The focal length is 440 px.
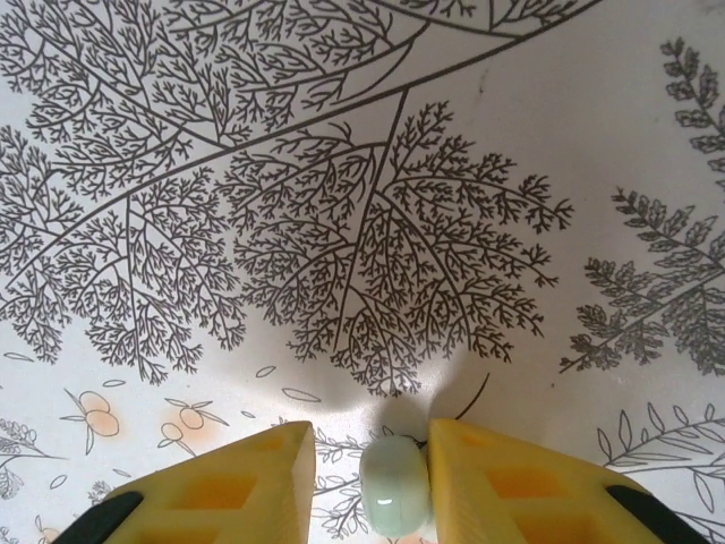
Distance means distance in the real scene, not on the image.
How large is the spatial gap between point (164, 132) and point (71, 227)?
0.116 ft

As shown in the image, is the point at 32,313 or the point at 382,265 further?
the point at 32,313

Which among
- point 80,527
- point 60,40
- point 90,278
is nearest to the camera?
point 80,527

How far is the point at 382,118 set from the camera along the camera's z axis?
74 mm

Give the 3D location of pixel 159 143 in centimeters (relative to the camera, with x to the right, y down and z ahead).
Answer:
(-4.1, -2.5, 8.6)

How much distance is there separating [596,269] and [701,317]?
1.9 centimetres

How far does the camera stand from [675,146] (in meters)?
0.07

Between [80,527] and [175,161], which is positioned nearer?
[80,527]

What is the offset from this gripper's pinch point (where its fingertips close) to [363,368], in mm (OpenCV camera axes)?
(-2, -15, 0)

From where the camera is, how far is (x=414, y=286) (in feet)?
0.28

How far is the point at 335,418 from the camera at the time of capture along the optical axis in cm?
10.0

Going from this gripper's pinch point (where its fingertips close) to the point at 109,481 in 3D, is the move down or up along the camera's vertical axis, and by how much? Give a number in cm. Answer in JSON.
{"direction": "down", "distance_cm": 2.7}

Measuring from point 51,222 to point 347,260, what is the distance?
71 millimetres

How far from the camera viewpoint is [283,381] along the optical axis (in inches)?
3.94

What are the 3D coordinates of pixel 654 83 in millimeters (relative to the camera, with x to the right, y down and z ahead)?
(42, -27, 63)

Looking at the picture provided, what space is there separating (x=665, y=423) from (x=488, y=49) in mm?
74

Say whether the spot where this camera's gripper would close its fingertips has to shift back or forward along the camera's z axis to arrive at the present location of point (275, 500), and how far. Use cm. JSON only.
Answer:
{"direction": "back", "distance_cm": 3.2}

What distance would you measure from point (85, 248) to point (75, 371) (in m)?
0.04

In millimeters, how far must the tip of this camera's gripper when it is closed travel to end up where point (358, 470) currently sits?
16

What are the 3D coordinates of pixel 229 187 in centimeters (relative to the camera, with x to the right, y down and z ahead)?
(-2.7, -1.6, 8.6)

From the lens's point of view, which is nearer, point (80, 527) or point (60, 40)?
point (80, 527)

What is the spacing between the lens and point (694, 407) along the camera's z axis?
0.258 feet

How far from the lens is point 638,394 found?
0.08 m

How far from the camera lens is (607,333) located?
3.07 inches

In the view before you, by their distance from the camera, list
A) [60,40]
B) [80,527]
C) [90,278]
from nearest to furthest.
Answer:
[80,527], [60,40], [90,278]

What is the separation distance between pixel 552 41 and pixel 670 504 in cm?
9.0

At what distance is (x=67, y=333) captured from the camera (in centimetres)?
11.2
